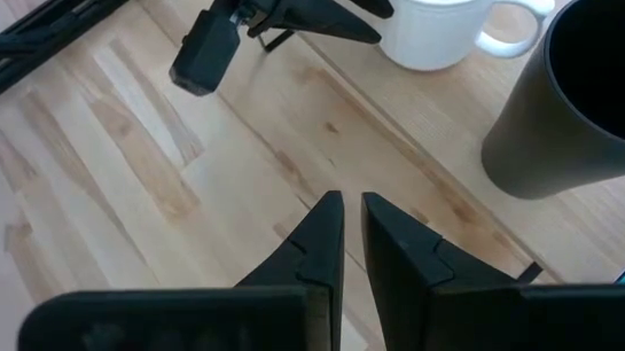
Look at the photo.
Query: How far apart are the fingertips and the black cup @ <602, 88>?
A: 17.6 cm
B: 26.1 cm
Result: A
